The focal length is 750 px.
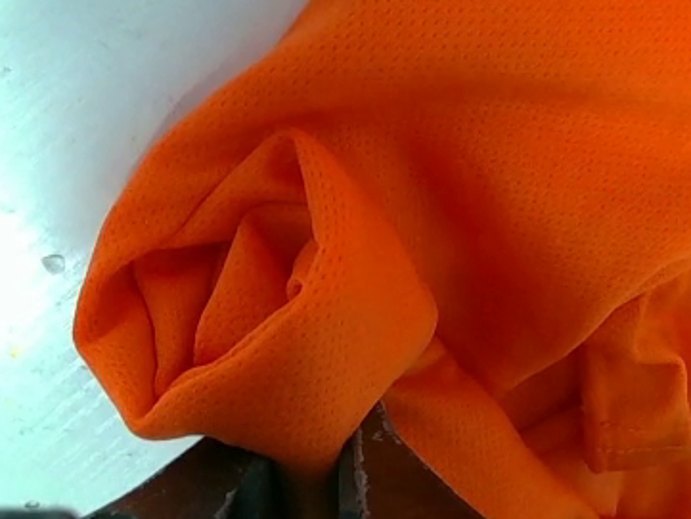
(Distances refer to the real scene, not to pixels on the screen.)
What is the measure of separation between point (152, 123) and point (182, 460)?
0.197ft

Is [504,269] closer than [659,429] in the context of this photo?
Yes

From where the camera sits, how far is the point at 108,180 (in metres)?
0.13

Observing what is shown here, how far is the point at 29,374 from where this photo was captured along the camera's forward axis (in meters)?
0.15

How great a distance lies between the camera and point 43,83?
120 millimetres

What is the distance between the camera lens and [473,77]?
0.13 metres

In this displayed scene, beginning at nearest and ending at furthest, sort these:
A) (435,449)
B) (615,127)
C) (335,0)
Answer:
(335,0) < (615,127) < (435,449)

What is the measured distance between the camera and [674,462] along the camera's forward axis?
20.8cm

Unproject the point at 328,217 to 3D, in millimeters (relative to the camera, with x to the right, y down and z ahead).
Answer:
(-3, -6, 116)

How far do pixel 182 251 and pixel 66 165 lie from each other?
0.02 metres

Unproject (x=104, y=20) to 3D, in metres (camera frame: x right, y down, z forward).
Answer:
(-0.037, -0.037, 0.118)

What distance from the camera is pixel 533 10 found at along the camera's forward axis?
124mm

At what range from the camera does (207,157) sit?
0.411ft

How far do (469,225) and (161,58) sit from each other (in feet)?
0.21

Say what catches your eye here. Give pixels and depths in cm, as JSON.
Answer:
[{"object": "tube", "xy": [244, 293], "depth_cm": 12.8}]

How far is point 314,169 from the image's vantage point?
0.12 metres

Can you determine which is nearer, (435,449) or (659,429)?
(435,449)

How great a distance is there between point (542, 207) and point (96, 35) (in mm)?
83
